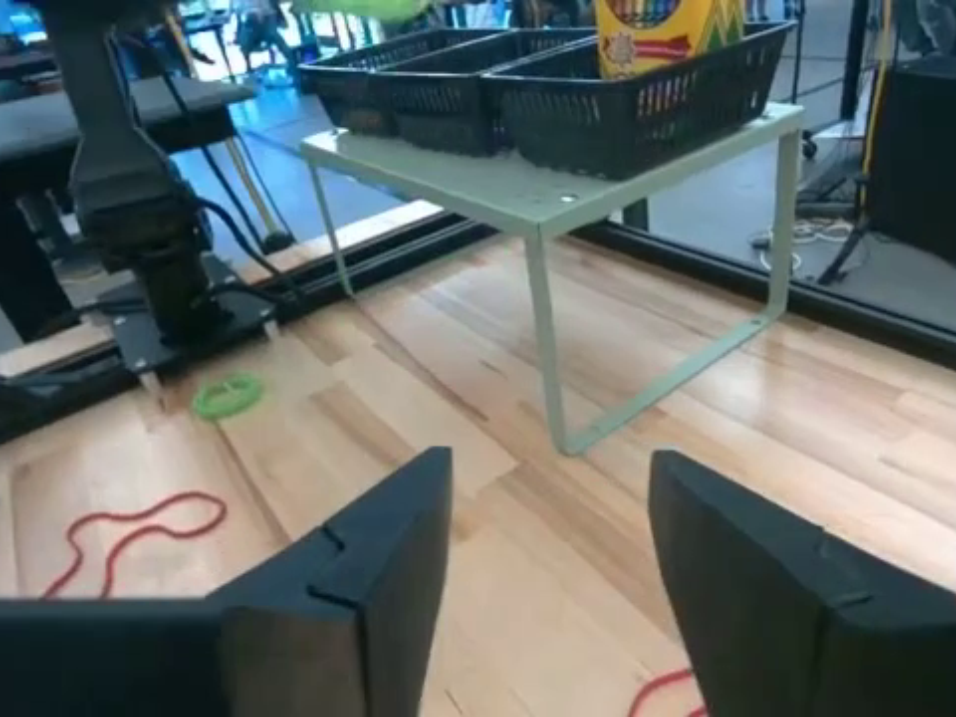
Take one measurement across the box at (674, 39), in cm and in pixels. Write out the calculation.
Real size ≈ 7.9 cm
Edges: (600, 39), (737, 39)
Apparent size = 737 − 600 = 137 px
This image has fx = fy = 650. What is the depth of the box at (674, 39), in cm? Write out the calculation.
Distance = focal length × real size ÷ apparent size = 650 × 7.9 ÷ 137 = 37.5 cm
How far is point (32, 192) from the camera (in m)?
0.833
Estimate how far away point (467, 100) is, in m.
0.402
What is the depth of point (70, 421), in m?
0.514
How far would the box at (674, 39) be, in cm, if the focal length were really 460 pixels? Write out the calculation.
Distance = focal length × real size ÷ apparent size = 460 × 7.9 ÷ 137 = 26.5 cm
